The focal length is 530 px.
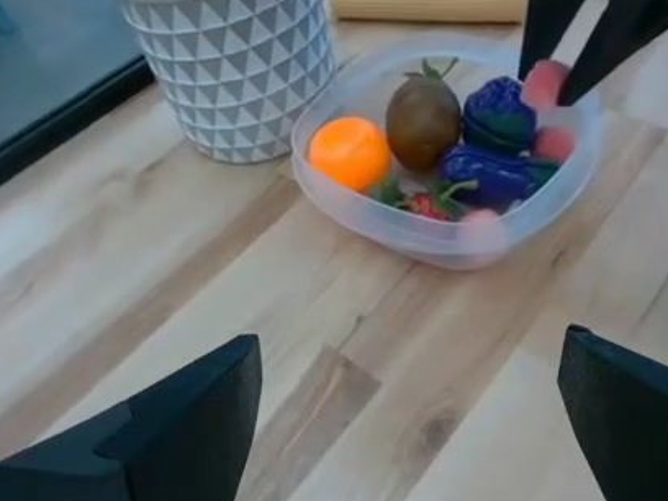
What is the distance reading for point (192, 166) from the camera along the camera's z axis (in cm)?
41.6

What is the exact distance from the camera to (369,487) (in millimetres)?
244

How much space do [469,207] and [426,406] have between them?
0.392ft

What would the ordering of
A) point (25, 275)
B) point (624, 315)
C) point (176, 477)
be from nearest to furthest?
1. point (176, 477)
2. point (624, 315)
3. point (25, 275)

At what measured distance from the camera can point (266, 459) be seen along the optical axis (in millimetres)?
261

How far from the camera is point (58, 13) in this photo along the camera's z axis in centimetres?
277.7

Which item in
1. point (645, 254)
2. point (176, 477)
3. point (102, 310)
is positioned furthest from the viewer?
point (102, 310)

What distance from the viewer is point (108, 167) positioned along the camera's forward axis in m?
0.434

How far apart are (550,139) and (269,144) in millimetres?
193

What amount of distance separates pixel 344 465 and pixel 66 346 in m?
0.190

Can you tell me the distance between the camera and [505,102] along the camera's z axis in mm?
318

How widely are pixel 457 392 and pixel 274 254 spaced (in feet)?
0.479

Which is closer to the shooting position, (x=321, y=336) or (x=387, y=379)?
(x=387, y=379)

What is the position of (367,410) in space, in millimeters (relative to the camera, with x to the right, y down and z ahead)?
(17, 81, 267)

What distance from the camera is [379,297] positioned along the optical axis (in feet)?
1.014

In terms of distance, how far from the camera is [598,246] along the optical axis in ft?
0.997

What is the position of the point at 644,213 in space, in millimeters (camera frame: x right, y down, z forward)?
(188, -22, 312)

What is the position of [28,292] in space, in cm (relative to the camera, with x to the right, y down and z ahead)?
(-20.4, 2.8, 36.2)

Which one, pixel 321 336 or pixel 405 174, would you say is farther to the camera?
pixel 405 174

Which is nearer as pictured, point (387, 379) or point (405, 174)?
point (387, 379)

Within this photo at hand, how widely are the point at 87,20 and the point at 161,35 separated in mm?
2771

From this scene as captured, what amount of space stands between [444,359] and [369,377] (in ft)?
0.134

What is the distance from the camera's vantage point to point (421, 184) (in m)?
0.345
